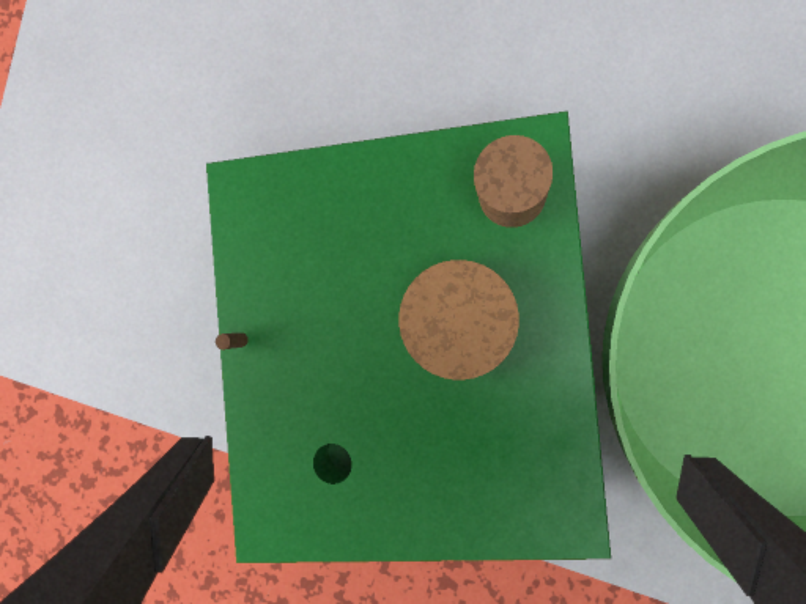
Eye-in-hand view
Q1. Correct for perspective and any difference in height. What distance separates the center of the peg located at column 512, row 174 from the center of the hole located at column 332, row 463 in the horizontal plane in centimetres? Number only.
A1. 9.6

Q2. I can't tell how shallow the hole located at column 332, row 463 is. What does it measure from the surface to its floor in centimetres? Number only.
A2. 1.5

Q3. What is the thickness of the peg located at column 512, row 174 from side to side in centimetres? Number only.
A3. 1.9

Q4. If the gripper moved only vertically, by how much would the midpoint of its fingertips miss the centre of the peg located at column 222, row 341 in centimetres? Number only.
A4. 7.3

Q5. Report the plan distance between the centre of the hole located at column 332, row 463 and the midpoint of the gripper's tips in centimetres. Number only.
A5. 4.2

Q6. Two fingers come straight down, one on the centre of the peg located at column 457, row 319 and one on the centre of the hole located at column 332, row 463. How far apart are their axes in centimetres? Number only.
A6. 5.8

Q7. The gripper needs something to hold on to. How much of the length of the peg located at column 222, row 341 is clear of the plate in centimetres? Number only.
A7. 1.2

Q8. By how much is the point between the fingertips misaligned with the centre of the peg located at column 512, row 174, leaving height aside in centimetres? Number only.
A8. 6.7

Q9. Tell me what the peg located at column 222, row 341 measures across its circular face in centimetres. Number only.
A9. 0.5

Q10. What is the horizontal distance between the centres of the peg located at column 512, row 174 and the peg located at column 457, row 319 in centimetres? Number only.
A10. 3.9

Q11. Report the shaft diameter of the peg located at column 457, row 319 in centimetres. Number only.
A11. 3.3

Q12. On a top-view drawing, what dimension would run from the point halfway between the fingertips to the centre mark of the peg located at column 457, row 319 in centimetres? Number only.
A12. 3.0

